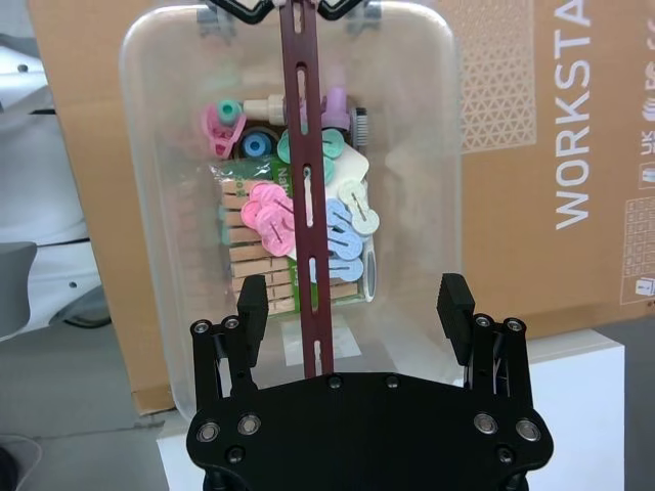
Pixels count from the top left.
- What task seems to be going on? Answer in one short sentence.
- A robot seems to be picking small items from, or placing them into, a clear plastic bin.
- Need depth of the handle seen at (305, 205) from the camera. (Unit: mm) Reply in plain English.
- Approximately 217 mm.
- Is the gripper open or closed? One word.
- Open
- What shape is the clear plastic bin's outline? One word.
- Rectangular
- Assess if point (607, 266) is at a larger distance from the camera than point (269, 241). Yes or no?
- yes
